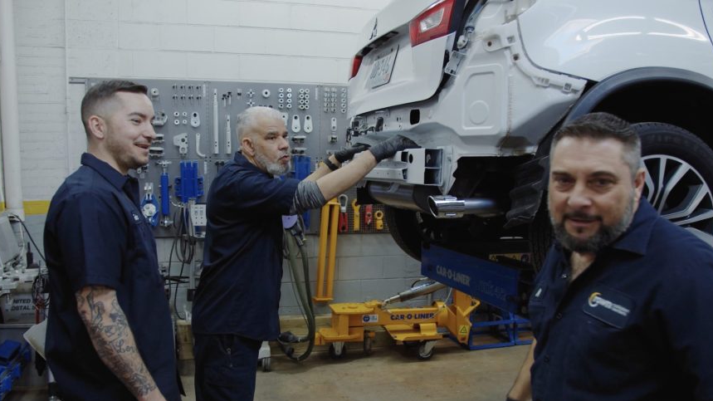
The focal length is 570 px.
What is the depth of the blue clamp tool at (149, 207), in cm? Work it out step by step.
Edge pixels: (145, 183), (155, 226)
Real size across the line of sight ≈ 39.2 cm
Size in pixels = √((155 - 145)² + (226 - 183)²) = 44 px
Depth = focal length × real size / size in pixels = 570 × 39.2 / 44 = 507.8 cm
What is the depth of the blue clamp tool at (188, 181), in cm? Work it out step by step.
Edge pixels: (186, 160), (185, 203)
Real size across the line of sight ≈ 37.3 cm
Size in pixels = √((186 - 185)² + (203 - 160)²) = 43 px
Depth = focal length × real size / size in pixels = 570 × 37.3 / 43 = 494.4 cm
